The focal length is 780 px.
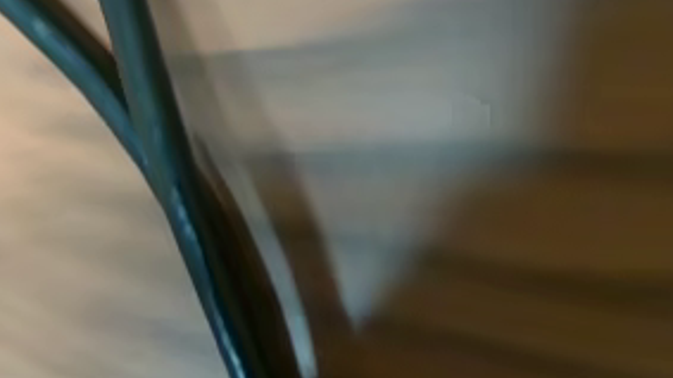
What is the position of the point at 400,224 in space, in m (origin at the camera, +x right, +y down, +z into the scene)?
(0.006, 0.004, 0.080)

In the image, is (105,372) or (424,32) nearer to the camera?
(424,32)

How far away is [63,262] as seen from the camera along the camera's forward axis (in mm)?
98

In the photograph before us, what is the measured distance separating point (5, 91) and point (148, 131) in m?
0.024

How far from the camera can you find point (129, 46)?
8.1cm

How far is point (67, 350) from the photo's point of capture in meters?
0.102

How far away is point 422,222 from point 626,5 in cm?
2.7

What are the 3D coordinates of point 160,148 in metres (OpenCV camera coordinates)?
(-0.019, -0.004, 0.082)

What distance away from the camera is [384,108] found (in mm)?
77

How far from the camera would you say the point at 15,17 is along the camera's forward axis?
88 mm

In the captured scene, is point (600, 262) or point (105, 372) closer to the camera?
point (600, 262)

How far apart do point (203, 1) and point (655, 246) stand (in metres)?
0.050

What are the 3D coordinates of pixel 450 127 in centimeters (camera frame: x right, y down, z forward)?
(1.1, -0.6, 7.5)

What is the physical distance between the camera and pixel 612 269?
0.239ft

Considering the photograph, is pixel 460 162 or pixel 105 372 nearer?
pixel 460 162

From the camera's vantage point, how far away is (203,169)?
86mm

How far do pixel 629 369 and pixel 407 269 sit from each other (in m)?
0.023

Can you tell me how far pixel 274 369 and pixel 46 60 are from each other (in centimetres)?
4.5

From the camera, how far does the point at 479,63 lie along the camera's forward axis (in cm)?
7.3

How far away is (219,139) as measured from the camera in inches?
3.34

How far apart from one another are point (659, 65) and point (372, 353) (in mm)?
41
